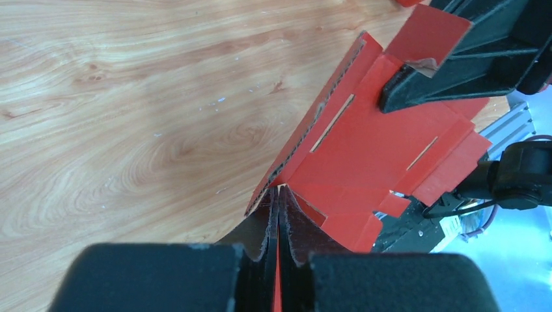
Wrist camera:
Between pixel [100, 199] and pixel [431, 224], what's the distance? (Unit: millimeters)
457 mm
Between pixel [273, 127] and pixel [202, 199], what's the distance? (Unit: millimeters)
120 mm
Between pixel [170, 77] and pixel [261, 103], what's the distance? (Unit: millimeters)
104 mm
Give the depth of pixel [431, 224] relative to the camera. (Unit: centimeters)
44.8 cm
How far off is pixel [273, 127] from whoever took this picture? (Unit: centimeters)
34.5 cm
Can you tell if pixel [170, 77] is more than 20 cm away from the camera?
yes
